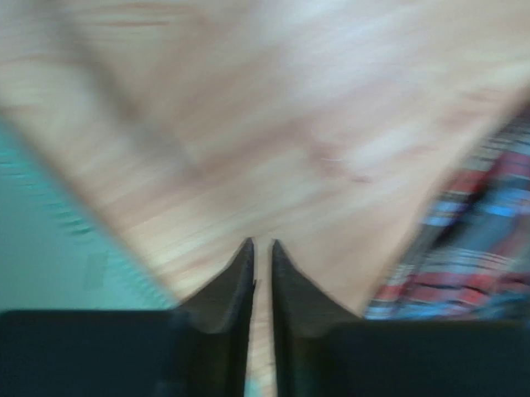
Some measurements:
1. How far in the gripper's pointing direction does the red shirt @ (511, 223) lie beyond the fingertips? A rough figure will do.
~9 cm
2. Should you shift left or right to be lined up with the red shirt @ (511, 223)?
right
